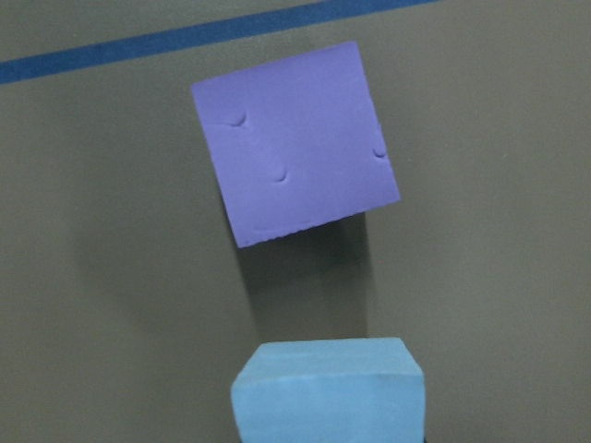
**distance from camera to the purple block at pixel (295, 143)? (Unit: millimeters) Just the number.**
148

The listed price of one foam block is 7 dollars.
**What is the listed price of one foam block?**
7 dollars

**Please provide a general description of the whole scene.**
The photo shows a plain grey-brown surface with a purple, square-faced block that has a few small dents. A light blue, block-like object enters from the bottom edge, and a dark blue stripe runs across the upper part of the surface.

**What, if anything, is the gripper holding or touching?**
No gripper fingers are clearly visible, so it cannot be determined whether anything is being held.

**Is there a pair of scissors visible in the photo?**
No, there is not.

